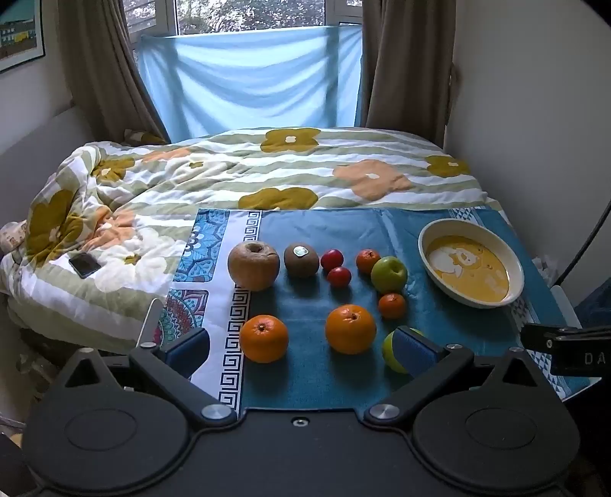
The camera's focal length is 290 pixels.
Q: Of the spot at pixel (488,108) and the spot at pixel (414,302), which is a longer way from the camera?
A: The spot at pixel (488,108).
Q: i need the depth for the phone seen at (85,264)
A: Around 0.710 m.
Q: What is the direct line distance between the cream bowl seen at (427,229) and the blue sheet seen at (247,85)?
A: Around 1.447 m.
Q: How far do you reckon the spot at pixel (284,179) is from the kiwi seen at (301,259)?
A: Around 0.651 m.
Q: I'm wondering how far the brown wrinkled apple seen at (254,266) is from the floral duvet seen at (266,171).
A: Around 0.777 m.
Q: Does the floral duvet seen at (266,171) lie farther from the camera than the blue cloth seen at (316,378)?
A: Yes.
